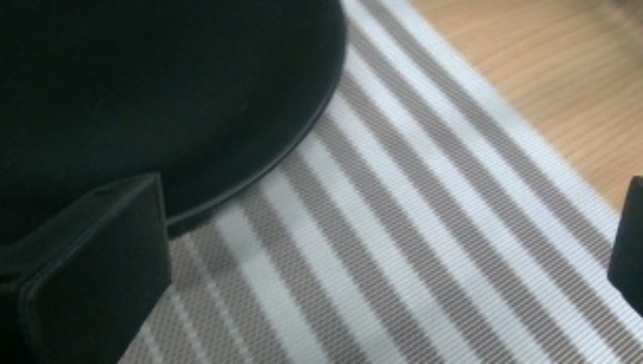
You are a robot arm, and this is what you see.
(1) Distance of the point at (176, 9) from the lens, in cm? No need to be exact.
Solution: 23 centimeters
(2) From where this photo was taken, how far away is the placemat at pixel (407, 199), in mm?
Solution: 193 millimeters
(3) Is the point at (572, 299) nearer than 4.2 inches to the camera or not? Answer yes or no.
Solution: no
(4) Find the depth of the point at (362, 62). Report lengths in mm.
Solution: 232 millimeters
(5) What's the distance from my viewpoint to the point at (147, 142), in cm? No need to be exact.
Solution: 19 centimeters
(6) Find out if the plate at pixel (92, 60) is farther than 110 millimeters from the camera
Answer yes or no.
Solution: yes
